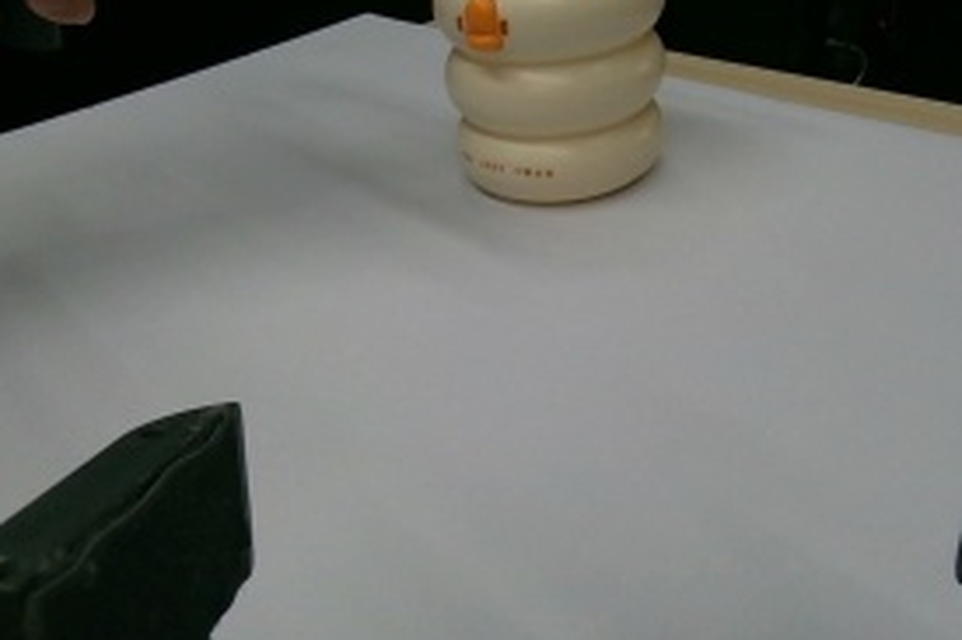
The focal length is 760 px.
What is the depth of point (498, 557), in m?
0.208
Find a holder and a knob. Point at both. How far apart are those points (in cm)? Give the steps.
Holder: pixel (557, 89), depth ≈ 32.0 cm
Knob: pixel (484, 19), depth ≈ 30.6 cm
Gap across the image ≈ 3.8 cm
Depth gap = 32.0 - 30.6 = 1.4 cm
Total distance = √(gap across the image² + depth gap²) = √(3.8² + 1.4²) = 4.0 cm
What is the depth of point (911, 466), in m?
0.217
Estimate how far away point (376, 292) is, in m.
0.318
